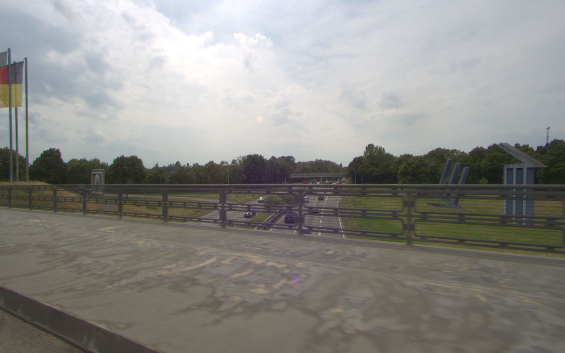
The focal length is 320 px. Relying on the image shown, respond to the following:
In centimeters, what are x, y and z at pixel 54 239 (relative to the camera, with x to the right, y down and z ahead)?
(-508, 134, 689)

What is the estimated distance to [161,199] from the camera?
9091 millimetres

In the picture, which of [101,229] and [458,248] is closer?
[101,229]

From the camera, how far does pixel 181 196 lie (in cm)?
873

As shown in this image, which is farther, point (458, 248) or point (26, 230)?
point (458, 248)

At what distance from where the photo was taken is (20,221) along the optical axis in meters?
9.64

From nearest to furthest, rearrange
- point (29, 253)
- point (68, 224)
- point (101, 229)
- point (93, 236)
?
point (29, 253), point (93, 236), point (101, 229), point (68, 224)

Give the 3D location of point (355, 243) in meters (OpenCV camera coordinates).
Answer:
(8.82, 7.83, 38.65)

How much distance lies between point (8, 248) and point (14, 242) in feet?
3.11

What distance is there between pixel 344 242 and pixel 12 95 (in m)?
53.1

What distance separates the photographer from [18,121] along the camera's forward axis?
5010cm

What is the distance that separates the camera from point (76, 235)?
7.21m

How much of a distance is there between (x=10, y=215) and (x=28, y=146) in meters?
47.7

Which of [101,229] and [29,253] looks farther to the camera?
[101,229]

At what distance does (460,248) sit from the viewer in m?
38.3

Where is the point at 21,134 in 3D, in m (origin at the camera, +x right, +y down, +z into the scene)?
(-41.96, -6.50, 49.73)

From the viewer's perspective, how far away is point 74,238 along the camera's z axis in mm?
6979

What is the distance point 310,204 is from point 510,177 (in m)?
67.9

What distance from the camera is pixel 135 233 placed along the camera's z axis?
7465mm

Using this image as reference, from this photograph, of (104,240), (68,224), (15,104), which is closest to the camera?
(104,240)

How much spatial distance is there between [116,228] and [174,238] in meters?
2.50

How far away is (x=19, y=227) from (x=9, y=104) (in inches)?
2054

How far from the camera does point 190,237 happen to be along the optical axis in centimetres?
682
